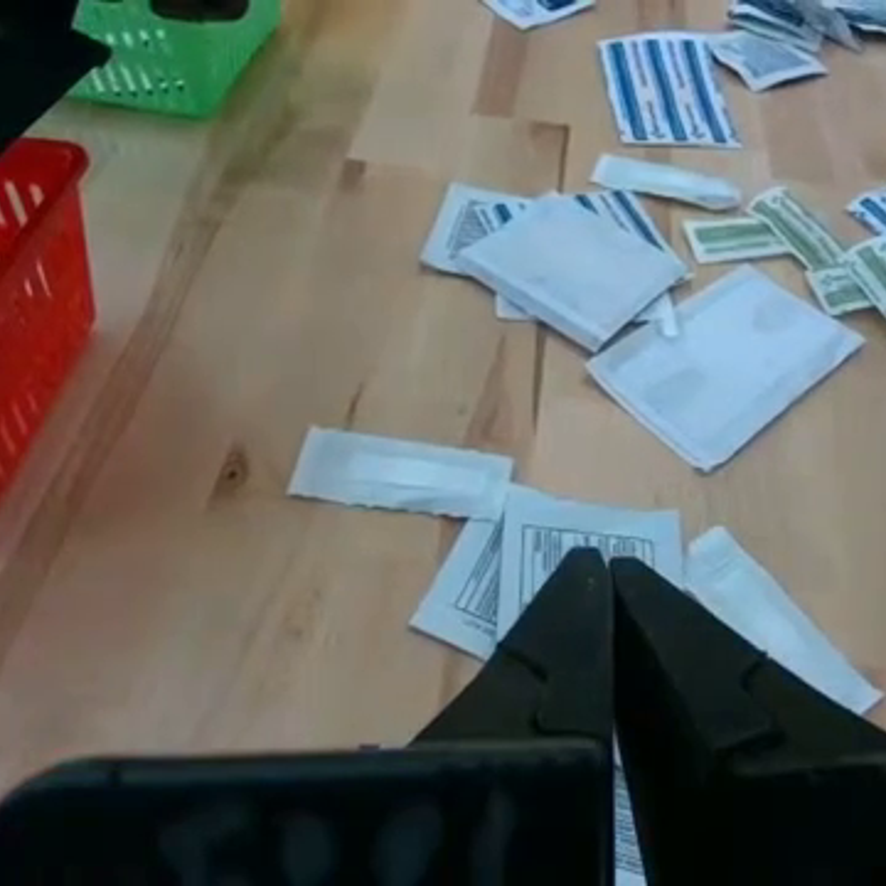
> With the wrist camera held in place, toward which side should the white paper packet at 621,173 be moved to centre it horizontally in the image?
left
> the move from the plain narrow oblong packet at 358,468 to the white paper packet at 621,173 in camera left/right, up/down, forward/back? Report lengths in centimeters.
right 8.5 centimeters, then up 11.8 centimeters, then forward 9.6 centimeters
